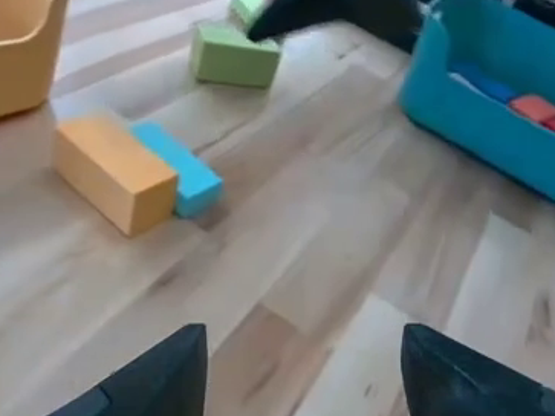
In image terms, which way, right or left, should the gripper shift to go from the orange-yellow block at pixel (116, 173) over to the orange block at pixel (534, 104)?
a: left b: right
b
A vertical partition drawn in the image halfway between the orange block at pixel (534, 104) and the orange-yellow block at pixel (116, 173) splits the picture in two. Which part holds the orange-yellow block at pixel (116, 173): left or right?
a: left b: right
a
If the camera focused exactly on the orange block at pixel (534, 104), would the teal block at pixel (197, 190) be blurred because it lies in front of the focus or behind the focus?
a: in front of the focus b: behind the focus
a
